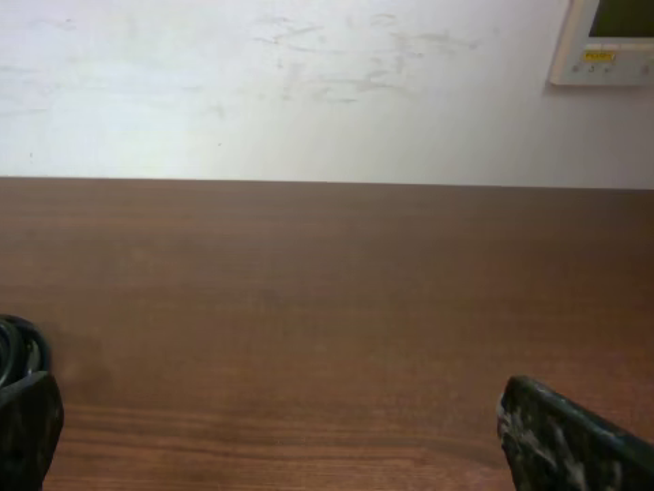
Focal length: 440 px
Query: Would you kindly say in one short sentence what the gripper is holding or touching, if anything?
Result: The gripper does not appear to be holding anything, as the space between its fingers is empty.
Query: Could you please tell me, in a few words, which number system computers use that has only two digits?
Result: Binary (base 2)
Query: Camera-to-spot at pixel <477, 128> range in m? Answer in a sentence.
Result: The spot at pixel <477, 128> appears at a camera distance of 0.620 m.
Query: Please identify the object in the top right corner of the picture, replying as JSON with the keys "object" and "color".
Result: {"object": "device with a dark screen", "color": "white"}
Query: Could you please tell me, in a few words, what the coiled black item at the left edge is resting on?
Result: The brown wood-grain surface
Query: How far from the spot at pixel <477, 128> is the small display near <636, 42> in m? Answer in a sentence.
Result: The spot at pixel <477, 128> lies at a distance from the small display near <636, 42> of about 0.198 m.
